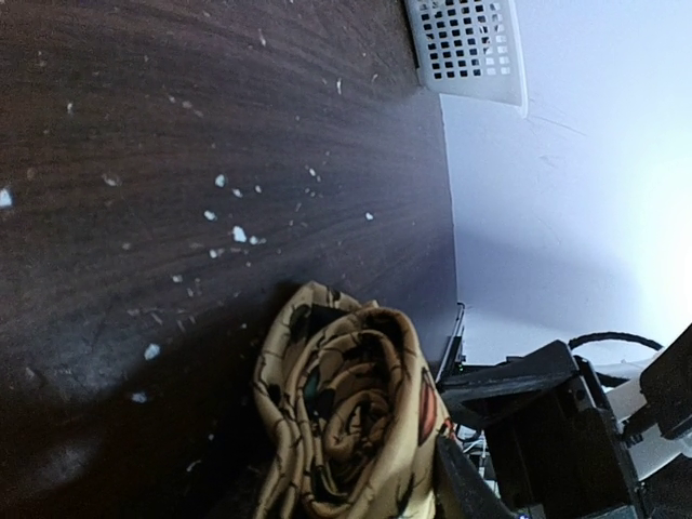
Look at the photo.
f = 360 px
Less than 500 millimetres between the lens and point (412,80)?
yes

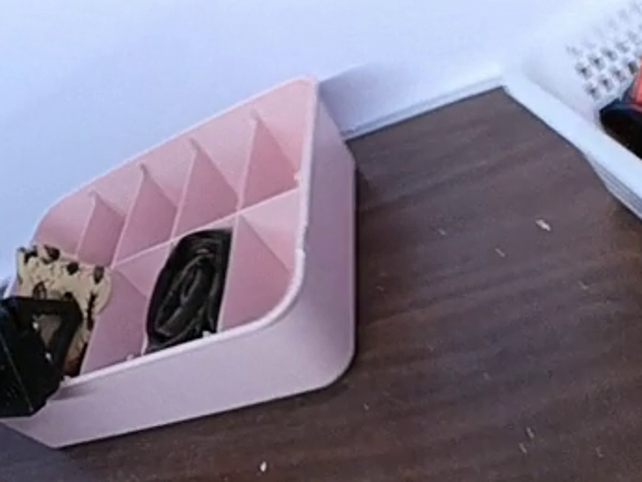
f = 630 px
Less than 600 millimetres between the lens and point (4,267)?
no

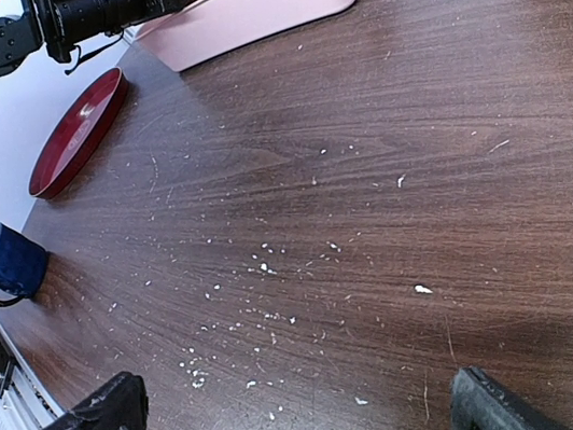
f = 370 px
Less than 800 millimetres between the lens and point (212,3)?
yes

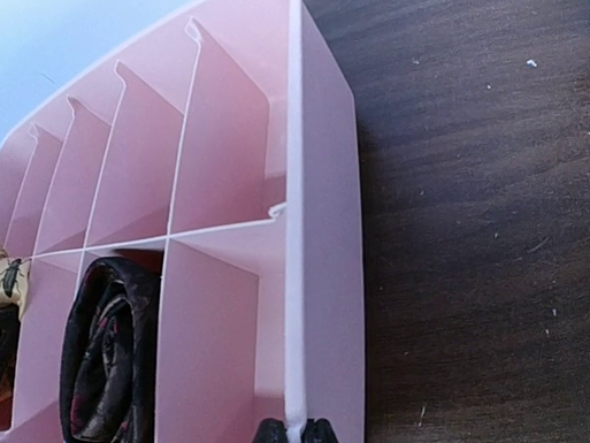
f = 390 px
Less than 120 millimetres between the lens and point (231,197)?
no

